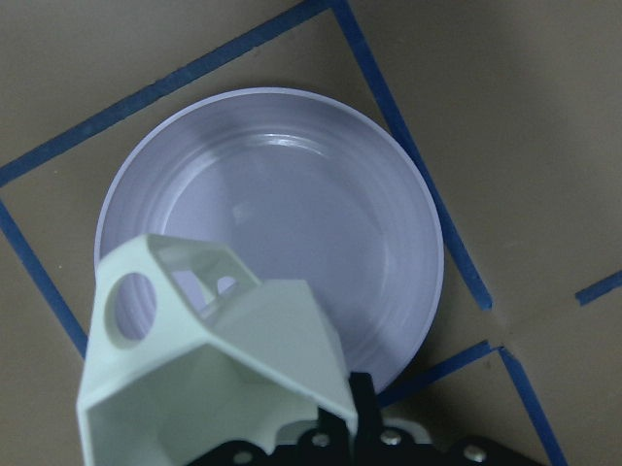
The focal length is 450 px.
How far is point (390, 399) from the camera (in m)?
0.300
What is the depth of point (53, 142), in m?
0.268
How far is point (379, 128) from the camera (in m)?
0.251
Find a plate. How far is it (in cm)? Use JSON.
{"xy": [284, 175], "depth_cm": 27.3}
